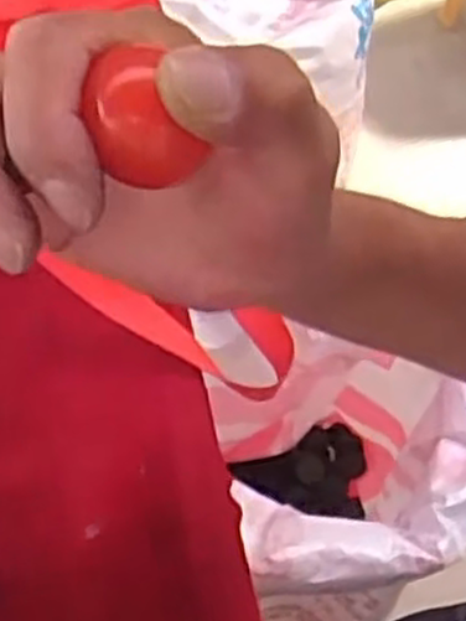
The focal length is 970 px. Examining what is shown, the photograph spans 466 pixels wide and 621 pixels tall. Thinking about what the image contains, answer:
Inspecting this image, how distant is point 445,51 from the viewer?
1675 mm

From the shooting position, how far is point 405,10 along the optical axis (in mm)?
1743

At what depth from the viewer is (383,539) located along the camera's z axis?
0.64 meters

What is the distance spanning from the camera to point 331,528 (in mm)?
645

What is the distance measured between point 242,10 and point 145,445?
0.79 metres

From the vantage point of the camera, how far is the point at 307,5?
3.836 ft

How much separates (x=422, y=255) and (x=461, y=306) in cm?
3.1

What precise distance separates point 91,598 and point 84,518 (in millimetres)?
36

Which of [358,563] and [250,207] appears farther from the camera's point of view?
[358,563]

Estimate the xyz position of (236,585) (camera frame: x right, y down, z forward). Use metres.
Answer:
(0.002, 0.122, 0.427)

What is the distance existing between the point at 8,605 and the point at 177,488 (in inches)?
3.46

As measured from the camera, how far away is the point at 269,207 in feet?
0.88

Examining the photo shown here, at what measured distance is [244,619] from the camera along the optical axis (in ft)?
1.37

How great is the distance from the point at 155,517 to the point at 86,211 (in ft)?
0.78

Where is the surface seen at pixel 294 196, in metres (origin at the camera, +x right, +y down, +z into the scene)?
(0.017, -0.031, 0.262)

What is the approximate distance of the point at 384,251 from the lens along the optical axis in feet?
1.07

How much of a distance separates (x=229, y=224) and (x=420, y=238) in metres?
0.09

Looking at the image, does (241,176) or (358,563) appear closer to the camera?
(241,176)

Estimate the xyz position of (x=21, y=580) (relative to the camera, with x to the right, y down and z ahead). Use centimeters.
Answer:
(-9.1, 11.7, 42.5)

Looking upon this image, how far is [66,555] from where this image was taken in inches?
17.02
